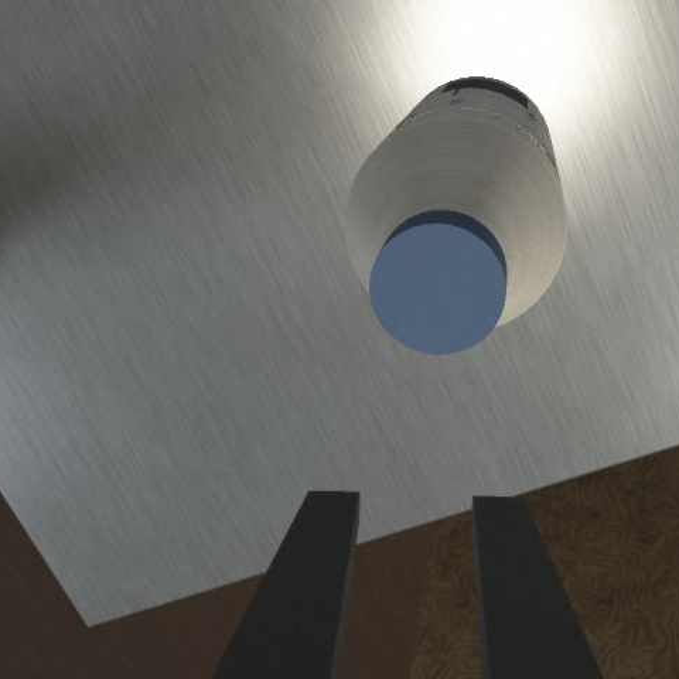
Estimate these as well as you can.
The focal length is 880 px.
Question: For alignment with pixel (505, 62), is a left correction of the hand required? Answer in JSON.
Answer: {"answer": false}

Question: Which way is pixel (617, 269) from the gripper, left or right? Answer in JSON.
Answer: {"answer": "right"}

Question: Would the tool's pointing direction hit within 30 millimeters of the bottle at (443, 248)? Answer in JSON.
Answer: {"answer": true}

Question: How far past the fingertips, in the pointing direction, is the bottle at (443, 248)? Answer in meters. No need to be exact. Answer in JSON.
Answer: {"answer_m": 0.08}

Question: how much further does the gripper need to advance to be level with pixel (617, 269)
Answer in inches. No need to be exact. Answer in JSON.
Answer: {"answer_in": 10}

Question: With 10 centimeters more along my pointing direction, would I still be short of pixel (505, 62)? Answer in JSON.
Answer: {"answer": true}

